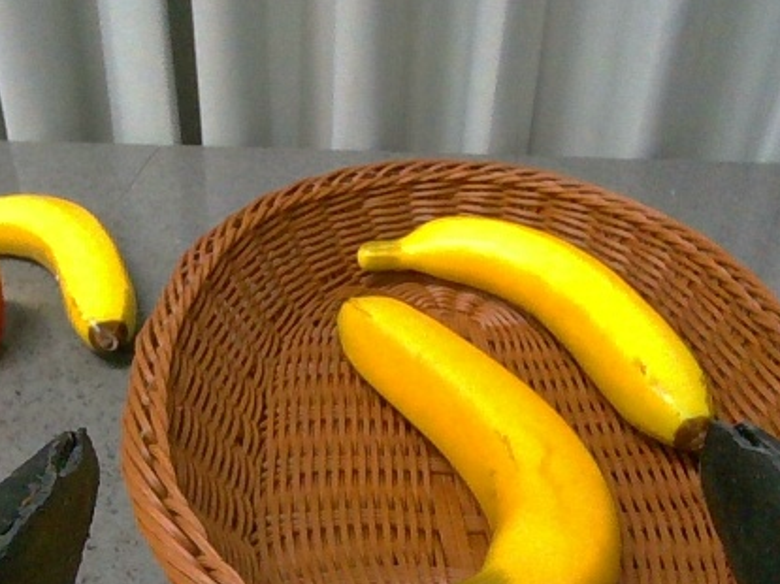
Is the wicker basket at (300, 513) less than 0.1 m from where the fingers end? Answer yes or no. no
